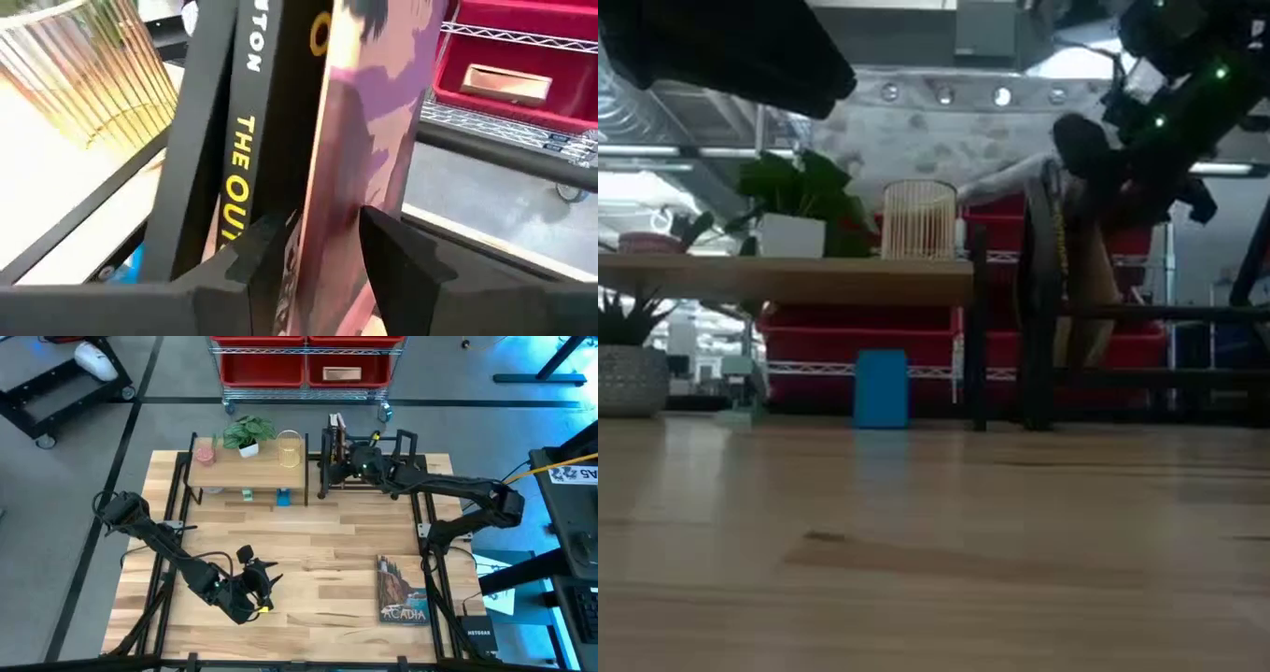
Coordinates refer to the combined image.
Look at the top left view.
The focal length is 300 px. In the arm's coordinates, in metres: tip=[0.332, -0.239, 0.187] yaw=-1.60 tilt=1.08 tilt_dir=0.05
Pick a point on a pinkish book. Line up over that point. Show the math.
Pinkish book: at (360, 132)
Where the gripper would land: (328, 219)
Offset right in the picture: about 0.013 m
Offset up in the picture: about 0.011 m
Picture right, in the arm's axes = (cos(yaw), sin(yaw)) = (cos(-1.60), sin(-1.60)) = (-0.029, -1.000)
Picture up, in the arm's axes = (-sin(yaw), cos(yaw)) = (1.000, -0.029)
Move = offset right * picture right + offset up * picture up = 0.013 * (-0.029, -1.000) + 0.011 * (1.000, -0.029) = (0.011, -0.013) m
Target = tip + move = (0.332, -0.239) + (0.011, -0.013) = (0.343, -0.252) m
Length of the move = sqrt(0.011^2 + (-0.013)^2) = 0.017 m
Lined up already (within 0.02 m)? 0.017 < 0.02, so yes
